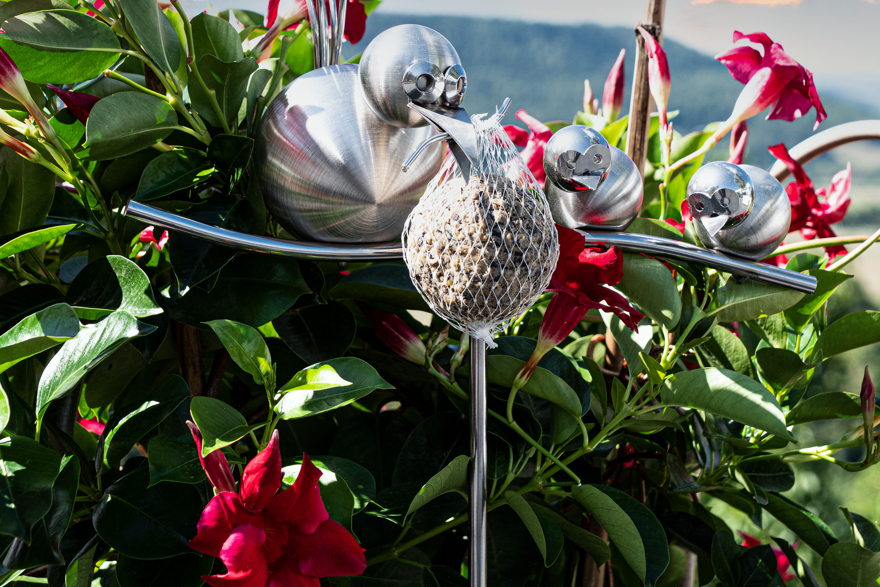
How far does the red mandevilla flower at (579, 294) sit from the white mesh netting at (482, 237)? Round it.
7 centimetres
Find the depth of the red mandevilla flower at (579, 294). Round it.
42 centimetres
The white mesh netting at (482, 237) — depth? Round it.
36 centimetres
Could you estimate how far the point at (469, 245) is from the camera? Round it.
37 centimetres
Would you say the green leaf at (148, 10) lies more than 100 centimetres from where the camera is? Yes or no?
no
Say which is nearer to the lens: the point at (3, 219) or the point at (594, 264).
the point at (594, 264)
